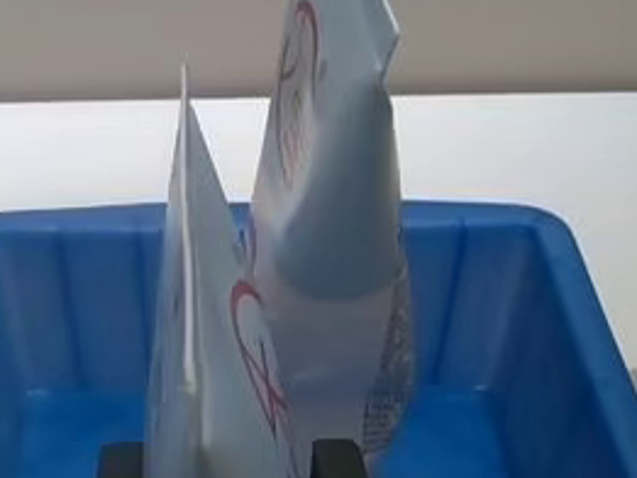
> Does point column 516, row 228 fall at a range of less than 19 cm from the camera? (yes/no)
no
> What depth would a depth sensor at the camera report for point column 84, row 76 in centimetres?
Roughly 45.5 cm from the viewpoint.
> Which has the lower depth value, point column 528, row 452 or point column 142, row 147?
Should be point column 528, row 452.
